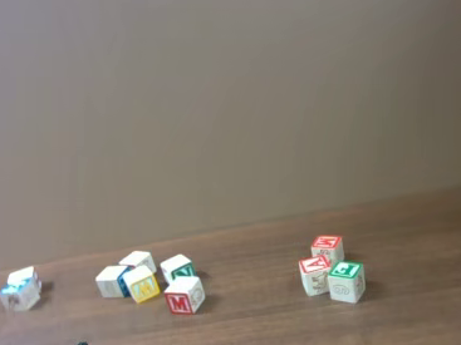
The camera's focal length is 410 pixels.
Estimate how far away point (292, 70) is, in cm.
56.0
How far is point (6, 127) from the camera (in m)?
0.56
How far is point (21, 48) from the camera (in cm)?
52.5
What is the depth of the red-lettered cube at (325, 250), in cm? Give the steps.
Actual span: about 3.7 cm
Edge pixels: (312, 250), (343, 250)
Apparent span = 343 - 312 = 31 px
Depth = focal length * actual span / apparent span = 410 * 3.7 / 31 = 48.9 cm
